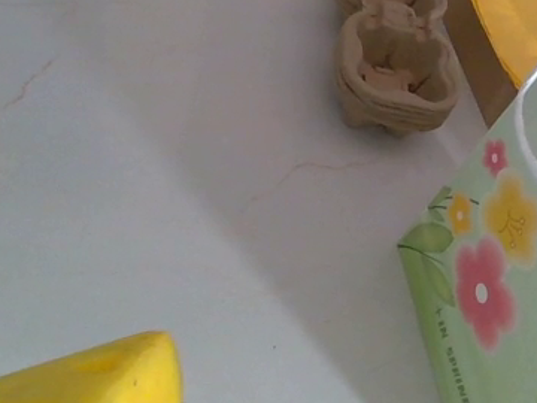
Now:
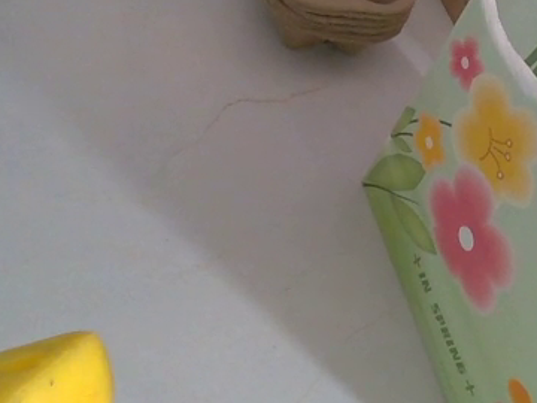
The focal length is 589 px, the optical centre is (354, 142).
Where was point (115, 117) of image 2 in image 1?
[209, 164]
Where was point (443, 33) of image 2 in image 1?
[479, 134]
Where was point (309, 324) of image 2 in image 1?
[344, 352]
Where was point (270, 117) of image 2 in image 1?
[329, 180]
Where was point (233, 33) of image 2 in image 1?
[306, 109]
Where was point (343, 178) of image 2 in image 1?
[383, 238]
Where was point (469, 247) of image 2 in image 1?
[483, 300]
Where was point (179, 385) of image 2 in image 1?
[239, 384]
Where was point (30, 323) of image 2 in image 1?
[132, 316]
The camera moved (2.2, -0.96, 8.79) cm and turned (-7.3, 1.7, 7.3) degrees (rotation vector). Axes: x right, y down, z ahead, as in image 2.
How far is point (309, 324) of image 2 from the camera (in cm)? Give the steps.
In image 1: (344, 352)
Lens distortion: small
Without the rotation = (344, 352) rotated by (7.3, -1.7, -7.3) degrees = (348, 272)
Disparity in y = 272 - 324 = -52 px
Pixels from centre = 272 - 142 = 130 px
Depth = (focal length * move down - pixels from centre * move ahead) / disparity = (589 * (-0.96) - 130 * 8.79) / (-52) = (-565.44 - 1142.7) / (-52) = -1708.14 / (-52) = 32.8 cm
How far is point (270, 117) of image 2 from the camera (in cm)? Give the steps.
In image 1: (329, 180)
Lens distortion: small
Without the rotation = (329, 180) rotated by (7.3, -1.7, -7.3) degrees = (312, 109)
Disparity in x = 312 - 270 = 42 px
Pixels from centre = 312 - 354 = -42 px
Depth = (focal length * move right - pixels from centre * move ahead) / disparity = (589 * 2.2 - (-42) * 8.79) / 42 = (1295.8 - (-369.18)) / 42 = 1664.98 / 42 = 39.6 cm
